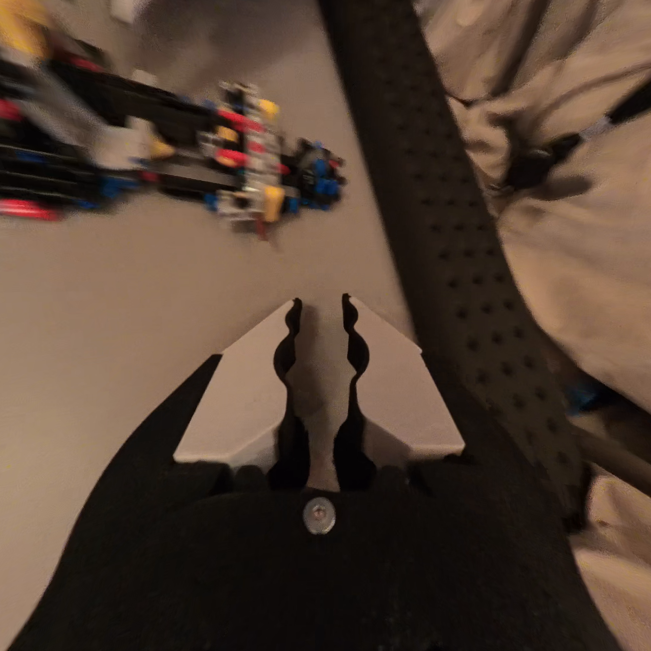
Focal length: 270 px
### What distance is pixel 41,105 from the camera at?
Its depth is about 10.9 centimeters.

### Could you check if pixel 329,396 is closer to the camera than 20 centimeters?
yes

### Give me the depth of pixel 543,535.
About 5.1 centimeters from the camera.

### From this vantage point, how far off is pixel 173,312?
I'd say 14.5 centimeters.

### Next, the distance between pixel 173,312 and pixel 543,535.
About 16.0 centimeters.

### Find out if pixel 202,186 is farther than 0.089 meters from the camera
yes

